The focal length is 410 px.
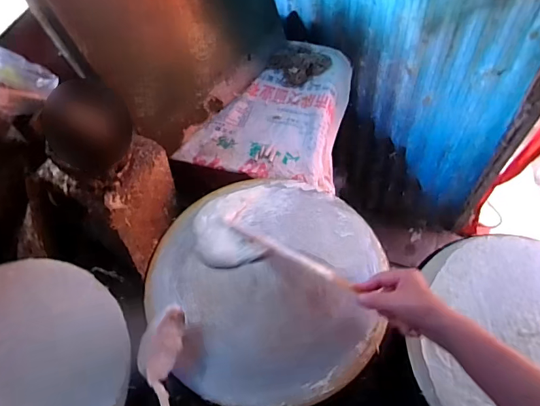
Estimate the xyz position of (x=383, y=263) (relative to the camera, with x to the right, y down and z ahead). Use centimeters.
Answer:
(18.3, 9.8, 66.4)

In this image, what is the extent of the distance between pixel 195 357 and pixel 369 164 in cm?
104.7

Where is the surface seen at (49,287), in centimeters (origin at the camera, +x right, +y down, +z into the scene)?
(-34.2, 13.2, 63.4)

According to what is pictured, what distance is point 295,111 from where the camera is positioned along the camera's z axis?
3.368ft

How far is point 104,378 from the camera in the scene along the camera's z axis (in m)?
0.571

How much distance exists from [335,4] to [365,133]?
1.418 ft

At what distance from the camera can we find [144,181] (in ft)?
2.818

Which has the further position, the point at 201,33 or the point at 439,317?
the point at 201,33

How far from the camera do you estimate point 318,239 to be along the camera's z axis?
67.6cm

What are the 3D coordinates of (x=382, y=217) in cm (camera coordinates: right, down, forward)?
(44.4, 5.7, 162.3)

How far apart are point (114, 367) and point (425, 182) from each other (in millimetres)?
1198

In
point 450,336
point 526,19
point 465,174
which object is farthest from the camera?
point 465,174

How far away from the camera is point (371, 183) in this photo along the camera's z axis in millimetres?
1533

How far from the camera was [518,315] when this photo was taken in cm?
63.3

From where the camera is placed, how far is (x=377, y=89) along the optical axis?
1.204 m

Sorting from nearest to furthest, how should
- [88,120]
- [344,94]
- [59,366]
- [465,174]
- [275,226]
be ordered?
[59,366]
[275,226]
[88,120]
[344,94]
[465,174]

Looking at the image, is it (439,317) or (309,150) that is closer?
(439,317)

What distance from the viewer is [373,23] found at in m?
1.051

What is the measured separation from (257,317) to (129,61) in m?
0.566

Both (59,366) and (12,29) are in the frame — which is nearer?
(59,366)

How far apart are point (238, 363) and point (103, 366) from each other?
19.0 centimetres

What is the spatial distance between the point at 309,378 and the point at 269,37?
2.800 feet

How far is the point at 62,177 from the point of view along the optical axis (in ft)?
2.725
